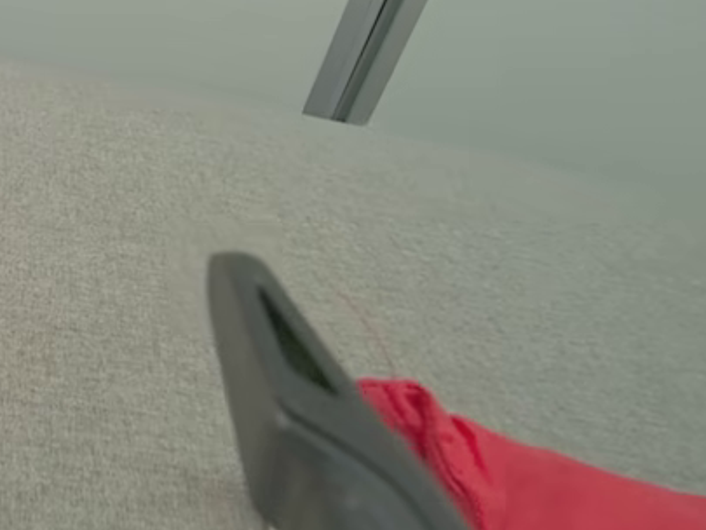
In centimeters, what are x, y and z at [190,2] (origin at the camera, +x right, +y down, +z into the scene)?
(-12.5, -21.5, 69.0)

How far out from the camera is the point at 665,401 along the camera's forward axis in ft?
1.069

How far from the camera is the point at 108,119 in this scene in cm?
36.2

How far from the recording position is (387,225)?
0.360 m

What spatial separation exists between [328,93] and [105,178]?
48.9 cm

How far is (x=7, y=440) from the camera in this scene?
0.645ft

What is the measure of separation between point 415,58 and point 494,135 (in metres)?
0.112

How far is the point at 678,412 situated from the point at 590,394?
0.032m

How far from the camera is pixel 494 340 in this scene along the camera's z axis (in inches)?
12.40

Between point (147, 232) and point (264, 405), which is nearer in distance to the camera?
point (264, 405)

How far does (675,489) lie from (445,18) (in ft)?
1.844

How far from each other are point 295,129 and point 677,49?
53.1 cm

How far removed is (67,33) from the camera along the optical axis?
0.672 metres

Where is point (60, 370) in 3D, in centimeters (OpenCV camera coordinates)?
(-7.6, 2.9, 22.1)

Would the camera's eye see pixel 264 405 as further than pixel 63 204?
No

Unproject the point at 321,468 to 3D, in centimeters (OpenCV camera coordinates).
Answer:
(-0.3, 1.8, 7.9)

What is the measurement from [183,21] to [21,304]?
51.0 cm

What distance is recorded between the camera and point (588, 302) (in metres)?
0.367

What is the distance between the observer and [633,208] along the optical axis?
19.00 inches

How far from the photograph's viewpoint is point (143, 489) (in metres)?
0.204
